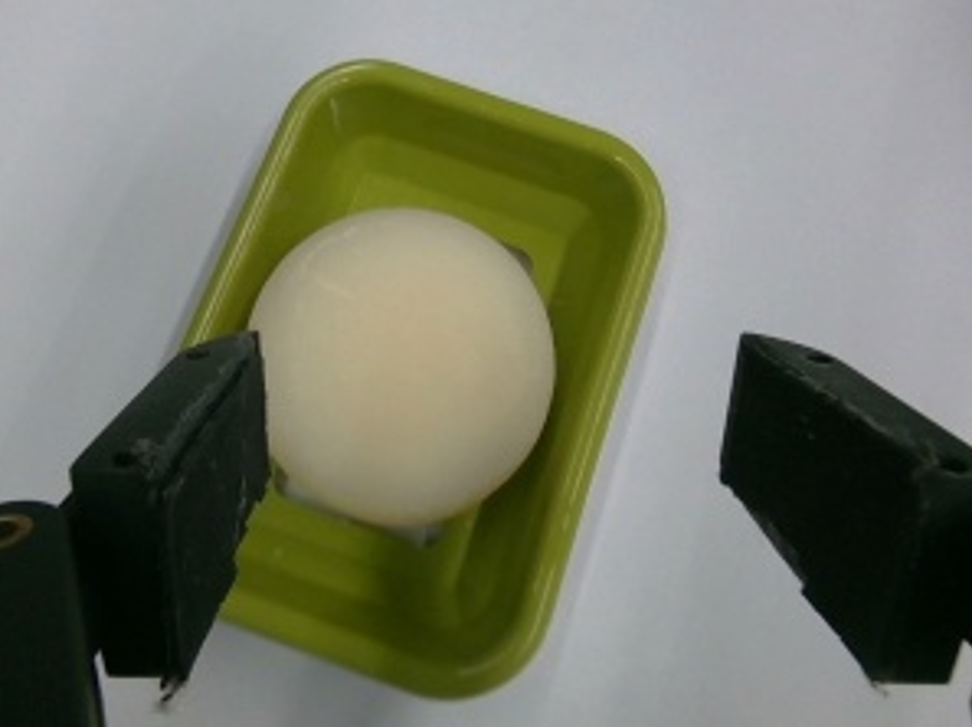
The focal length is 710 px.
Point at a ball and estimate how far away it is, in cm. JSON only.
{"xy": [404, 368], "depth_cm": 14.1}
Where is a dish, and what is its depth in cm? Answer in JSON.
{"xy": [594, 221], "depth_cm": 17.9}
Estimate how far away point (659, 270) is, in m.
0.195
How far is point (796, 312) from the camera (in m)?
0.193
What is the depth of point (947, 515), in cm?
6.5
